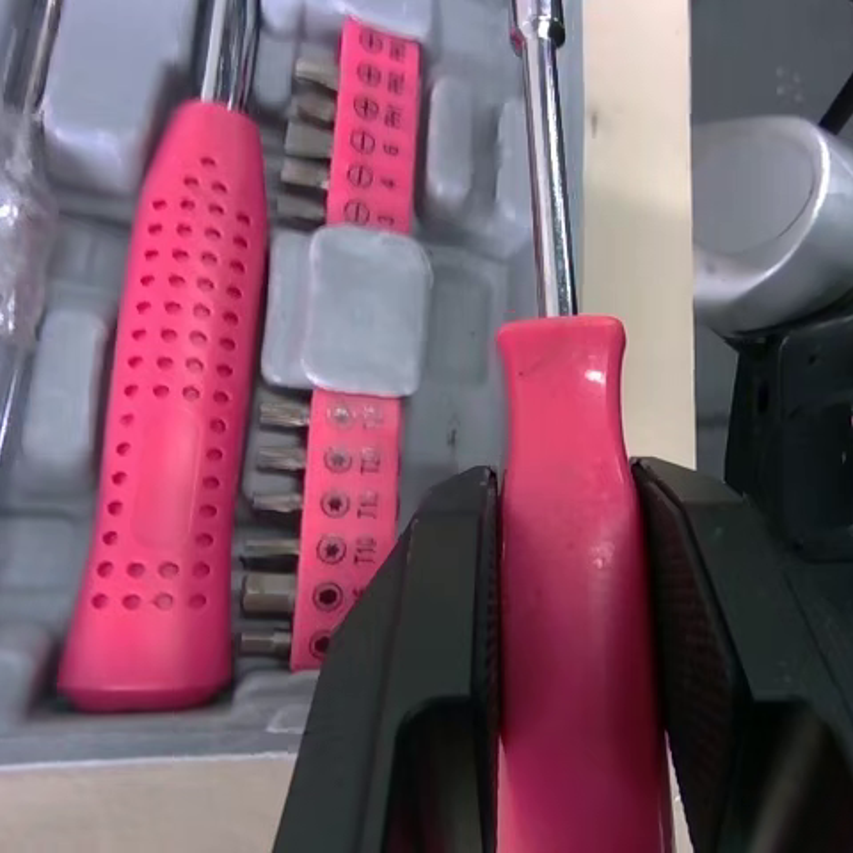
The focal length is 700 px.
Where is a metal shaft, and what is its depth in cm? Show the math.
Pixel: (228, 34)
Edge pixels: (197, 49), (254, 56)
Size in the image = √((254 − 197)² + (56 − 49)²) = 57 px
True size ≈ 1.0 cm
Depth = focal length × true size ÷ size in the image = 700 × 1.0 ÷ 57 = 12.3 cm
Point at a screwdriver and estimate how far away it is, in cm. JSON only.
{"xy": [150, 631], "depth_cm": 10.3}
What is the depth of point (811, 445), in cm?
25.0
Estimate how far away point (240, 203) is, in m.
0.125
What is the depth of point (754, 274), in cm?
28.9
